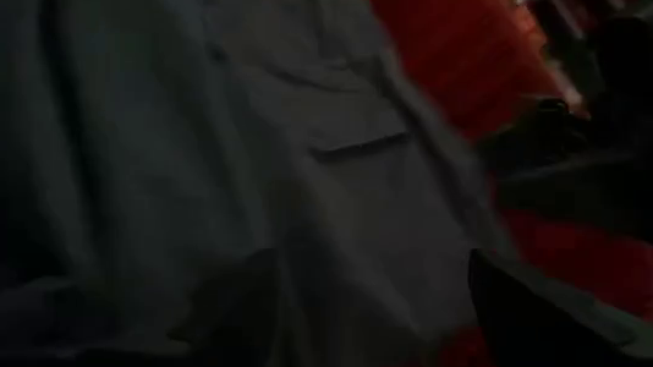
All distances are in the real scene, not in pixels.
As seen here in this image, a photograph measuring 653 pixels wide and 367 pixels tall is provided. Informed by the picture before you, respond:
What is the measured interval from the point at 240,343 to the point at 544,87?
381 mm

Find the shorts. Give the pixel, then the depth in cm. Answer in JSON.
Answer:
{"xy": [254, 169], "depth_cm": 17.4}

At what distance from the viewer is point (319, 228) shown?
0.172 meters

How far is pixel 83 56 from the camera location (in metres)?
0.144

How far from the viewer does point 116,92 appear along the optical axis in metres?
0.145

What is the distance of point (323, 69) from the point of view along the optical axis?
0.277 meters

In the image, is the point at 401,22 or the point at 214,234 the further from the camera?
the point at 401,22

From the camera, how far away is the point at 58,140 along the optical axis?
129 millimetres

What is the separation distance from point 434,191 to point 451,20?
0.263 m

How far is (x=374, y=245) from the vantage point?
0.203 meters

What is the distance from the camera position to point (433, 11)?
0.437 m

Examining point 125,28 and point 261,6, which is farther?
point 261,6

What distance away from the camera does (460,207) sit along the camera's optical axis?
0.245 meters

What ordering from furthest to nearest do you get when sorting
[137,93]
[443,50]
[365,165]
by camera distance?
[443,50] > [365,165] > [137,93]

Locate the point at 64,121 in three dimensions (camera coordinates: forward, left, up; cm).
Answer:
(13.4, 8.6, 2.0)

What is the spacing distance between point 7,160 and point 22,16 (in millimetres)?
56

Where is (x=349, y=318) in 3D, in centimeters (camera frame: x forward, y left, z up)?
(16.2, -0.9, -5.6)

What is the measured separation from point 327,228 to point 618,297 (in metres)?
0.254
